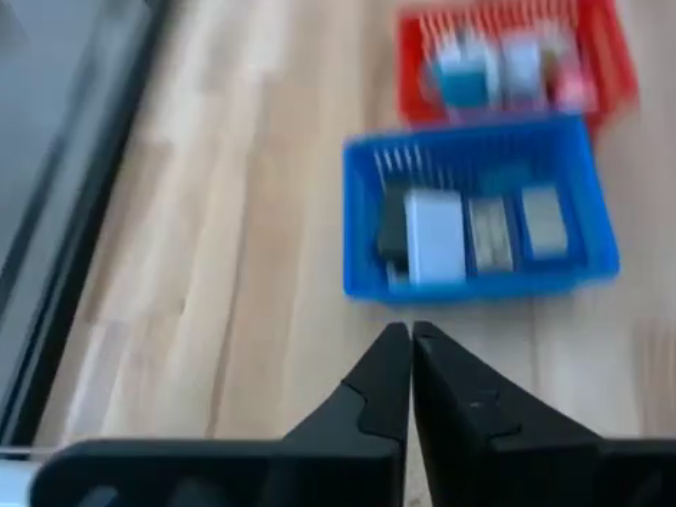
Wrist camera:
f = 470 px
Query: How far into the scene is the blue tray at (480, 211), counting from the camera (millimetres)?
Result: It's about 308 millimetres away.
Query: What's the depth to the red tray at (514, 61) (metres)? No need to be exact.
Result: Estimated at 0.31 metres.
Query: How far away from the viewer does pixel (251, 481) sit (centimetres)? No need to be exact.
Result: Roughly 4 centimetres from the viewpoint.
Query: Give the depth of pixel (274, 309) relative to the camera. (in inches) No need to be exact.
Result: 13 inches.
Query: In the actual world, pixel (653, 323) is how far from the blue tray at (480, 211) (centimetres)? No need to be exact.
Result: I'd say 13 centimetres.
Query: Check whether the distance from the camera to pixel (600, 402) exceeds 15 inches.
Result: no
